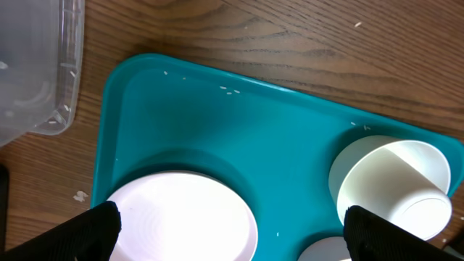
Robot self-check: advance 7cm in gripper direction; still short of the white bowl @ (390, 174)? yes
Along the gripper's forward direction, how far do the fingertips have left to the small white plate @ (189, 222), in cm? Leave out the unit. 13.8
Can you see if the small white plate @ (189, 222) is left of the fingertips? yes
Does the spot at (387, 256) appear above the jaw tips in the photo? no
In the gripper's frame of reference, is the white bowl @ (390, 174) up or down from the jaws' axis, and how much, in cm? down: 5.9
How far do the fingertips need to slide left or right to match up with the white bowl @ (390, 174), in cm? right: 14.7
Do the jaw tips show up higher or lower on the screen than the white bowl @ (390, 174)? lower
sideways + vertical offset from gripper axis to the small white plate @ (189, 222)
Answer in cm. left: 5.2, down: 15.5
